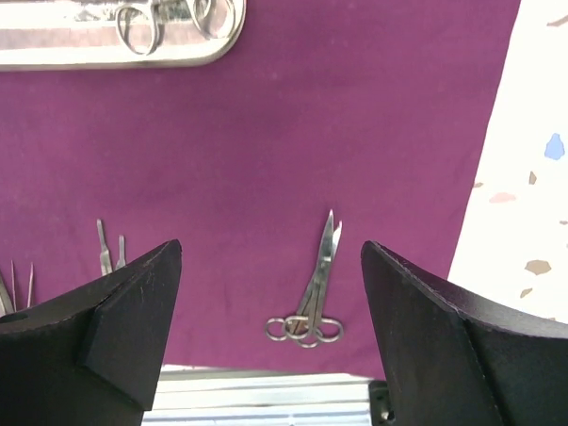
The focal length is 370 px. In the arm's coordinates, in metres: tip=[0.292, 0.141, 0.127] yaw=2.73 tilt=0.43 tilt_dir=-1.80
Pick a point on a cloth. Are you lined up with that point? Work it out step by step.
Cloth: pixel (348, 100)
Spot straight below the gripper: (286, 158)
Error right in the picture ≈ 0.039 m
Error up in the picture ≈ 0.039 m
Picture right, in the arm's axes = (cos(yaw), sin(yaw)) = (cos(2.73), sin(2.73)) = (-0.916, 0.400)
Picture up, in the arm's axes = (-sin(yaw), cos(yaw)) = (-0.400, -0.916)
Move = error right × picture right + error up × picture up = 0.039 × (-0.916, 0.400) + 0.039 × (-0.400, -0.916) = (-0.051, -0.020) m
Goal = tip + move = (0.292, 0.141) + (-0.051, -0.020) = (0.241, 0.121) m
Length of the move = √((-0.051)² + (-0.020)²) = 0.055 m
Lined up (within 0.02 m)? 0.055 ≥ 0.02, so no
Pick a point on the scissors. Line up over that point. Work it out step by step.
Scissors: pixel (300, 327)
Spot straight below the gripper: (286, 158)
Error right in the picture ≈ 0.014 m
Error up in the picture ≈ -0.159 m
Picture right, in the arm's axes = (cos(yaw), sin(yaw)) = (cos(2.73), sin(2.73)) = (-0.916, 0.400)
Picture up, in the arm's axes = (-sin(yaw), cos(yaw)) = (-0.400, -0.916)
Move = error right × picture right + error up × picture up = 0.014 × (-0.916, 0.400) + (-0.159) × (-0.400, -0.916) = (0.051, 0.151) m
Goal = tip + move = (0.292, 0.141) + (0.051, 0.151) = (0.343, 0.292) m
Length of the move = √(0.051² + 0.151²) = 0.159 m
Lined up before the move (within 0.02 m)? 0.159 ≥ 0.02, so no
